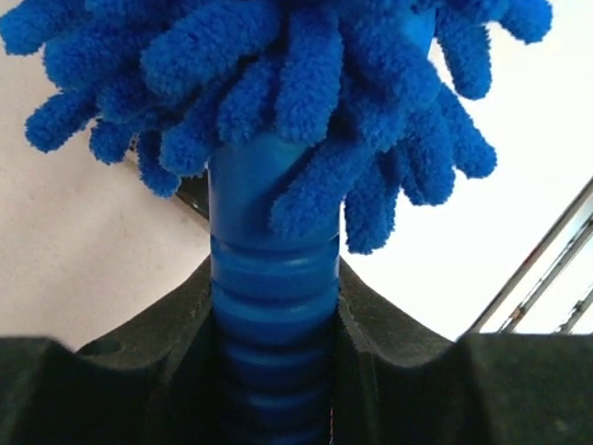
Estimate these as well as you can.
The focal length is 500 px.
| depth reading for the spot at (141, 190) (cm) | 37.1 |
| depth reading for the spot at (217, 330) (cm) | 9.8 |
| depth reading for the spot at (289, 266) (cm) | 9.3 |
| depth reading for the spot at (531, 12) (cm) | 8.6 |
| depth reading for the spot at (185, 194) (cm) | 31.7 |
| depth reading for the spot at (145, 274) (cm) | 36.2 |
